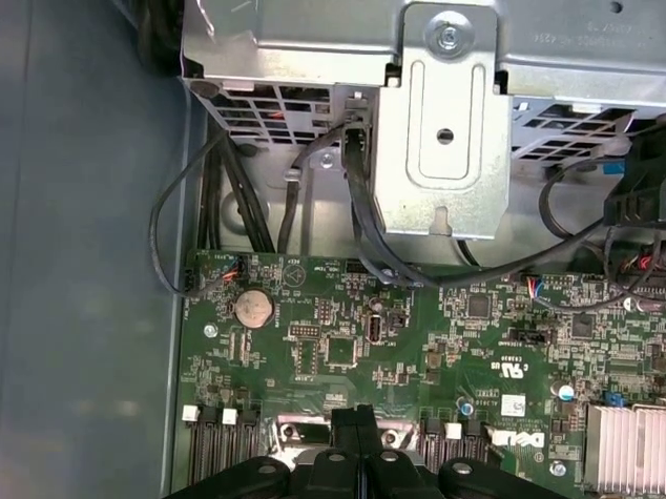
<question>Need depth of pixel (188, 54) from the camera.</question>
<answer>15.2 cm from the camera.</answer>
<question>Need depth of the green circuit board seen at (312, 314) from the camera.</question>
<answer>22.9 cm from the camera.</answer>
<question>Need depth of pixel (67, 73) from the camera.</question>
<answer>12.6 cm from the camera.</answer>
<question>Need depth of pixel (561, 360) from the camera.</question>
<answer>22.8 cm from the camera.</answer>
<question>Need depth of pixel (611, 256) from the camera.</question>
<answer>22.9 cm from the camera.</answer>
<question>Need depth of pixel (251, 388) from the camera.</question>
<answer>22.7 cm from the camera.</answer>
